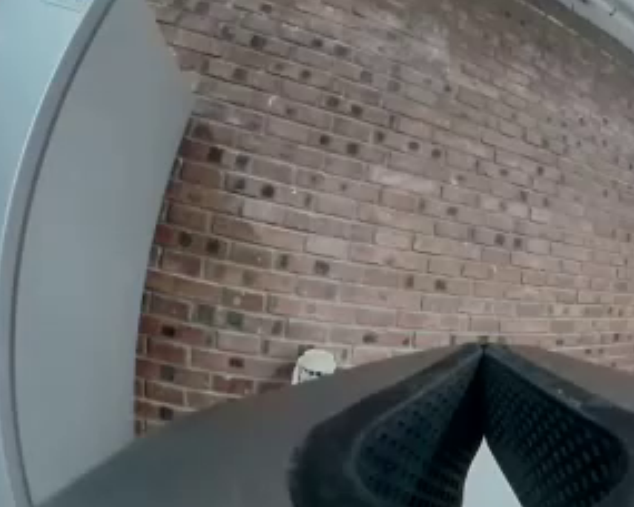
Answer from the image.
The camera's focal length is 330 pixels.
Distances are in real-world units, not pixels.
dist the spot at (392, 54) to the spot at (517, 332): 102 cm
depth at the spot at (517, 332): 100 cm
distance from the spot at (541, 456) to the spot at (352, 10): 118 cm
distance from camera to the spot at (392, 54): 94 cm
